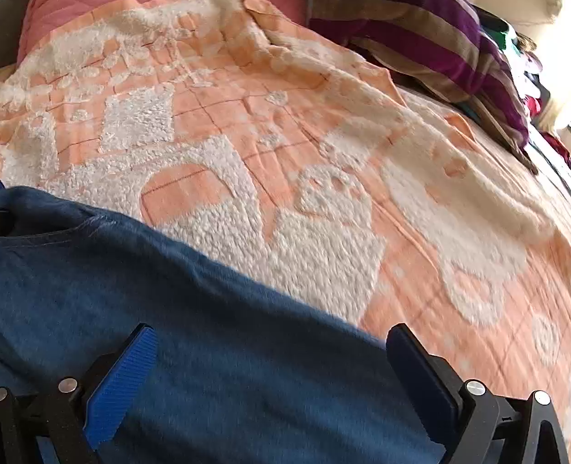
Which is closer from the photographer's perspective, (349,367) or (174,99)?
(349,367)

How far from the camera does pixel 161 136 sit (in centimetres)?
19.6

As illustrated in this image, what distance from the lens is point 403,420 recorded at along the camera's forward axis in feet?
0.363

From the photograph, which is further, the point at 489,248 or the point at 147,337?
the point at 489,248

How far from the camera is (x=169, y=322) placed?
4.43 inches

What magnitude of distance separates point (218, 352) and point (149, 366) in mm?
33

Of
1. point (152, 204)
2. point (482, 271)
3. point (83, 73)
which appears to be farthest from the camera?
point (83, 73)

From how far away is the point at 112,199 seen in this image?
15.4 cm

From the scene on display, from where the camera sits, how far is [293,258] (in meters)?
0.163

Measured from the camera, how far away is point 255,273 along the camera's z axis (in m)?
0.151

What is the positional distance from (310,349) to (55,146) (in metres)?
0.238

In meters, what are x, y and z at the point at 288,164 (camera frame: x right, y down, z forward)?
(0.003, -0.051, 0.209)

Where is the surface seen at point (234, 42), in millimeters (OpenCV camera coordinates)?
(-57, -234, 284)

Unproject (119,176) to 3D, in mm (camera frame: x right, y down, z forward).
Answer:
(-112, -40, 166)

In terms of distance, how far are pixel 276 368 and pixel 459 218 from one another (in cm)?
21.7

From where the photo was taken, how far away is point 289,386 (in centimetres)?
11.1

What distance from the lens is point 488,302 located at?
0.180 metres

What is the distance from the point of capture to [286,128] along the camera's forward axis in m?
0.237

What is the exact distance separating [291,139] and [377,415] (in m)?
0.208

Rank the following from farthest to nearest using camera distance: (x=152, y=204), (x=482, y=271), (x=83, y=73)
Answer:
1. (x=83, y=73)
2. (x=482, y=271)
3. (x=152, y=204)

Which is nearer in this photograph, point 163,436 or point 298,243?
point 163,436

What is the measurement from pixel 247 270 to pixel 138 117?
0.169m

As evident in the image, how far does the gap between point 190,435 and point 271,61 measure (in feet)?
1.120
